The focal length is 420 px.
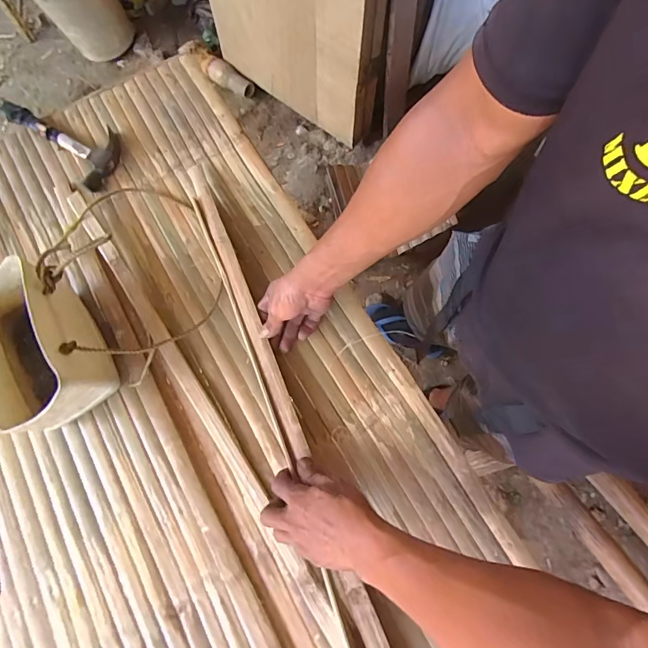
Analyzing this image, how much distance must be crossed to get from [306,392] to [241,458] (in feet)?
0.387

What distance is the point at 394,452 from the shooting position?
1.838ft

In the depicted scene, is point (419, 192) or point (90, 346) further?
point (90, 346)

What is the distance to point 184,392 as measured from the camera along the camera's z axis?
57.5 centimetres

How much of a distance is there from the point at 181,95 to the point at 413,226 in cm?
57.7

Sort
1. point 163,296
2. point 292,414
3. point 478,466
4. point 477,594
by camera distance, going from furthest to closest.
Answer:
point 478,466
point 163,296
point 292,414
point 477,594

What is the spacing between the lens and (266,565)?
535 millimetres

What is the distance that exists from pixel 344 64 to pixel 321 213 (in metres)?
0.480

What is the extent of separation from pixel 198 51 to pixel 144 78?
1.201 meters

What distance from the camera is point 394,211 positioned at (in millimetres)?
368

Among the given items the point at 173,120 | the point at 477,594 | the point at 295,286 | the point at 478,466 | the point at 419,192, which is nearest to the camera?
the point at 477,594

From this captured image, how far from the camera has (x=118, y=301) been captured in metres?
0.602

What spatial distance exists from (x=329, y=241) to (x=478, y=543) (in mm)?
398

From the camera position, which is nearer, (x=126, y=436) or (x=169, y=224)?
(x=126, y=436)

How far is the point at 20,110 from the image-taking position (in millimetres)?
684

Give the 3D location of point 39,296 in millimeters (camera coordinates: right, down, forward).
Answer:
(-355, -36, 512)

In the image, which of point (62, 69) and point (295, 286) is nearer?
point (295, 286)

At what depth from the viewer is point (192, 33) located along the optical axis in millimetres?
1870

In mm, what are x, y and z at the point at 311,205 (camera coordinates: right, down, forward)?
(-46, -434, 1475)

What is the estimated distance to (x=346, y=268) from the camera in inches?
17.71

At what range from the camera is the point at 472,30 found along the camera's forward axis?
1317mm

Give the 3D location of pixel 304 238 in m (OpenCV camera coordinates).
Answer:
(-0.031, -0.133, 0.629)

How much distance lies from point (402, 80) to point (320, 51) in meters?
0.338
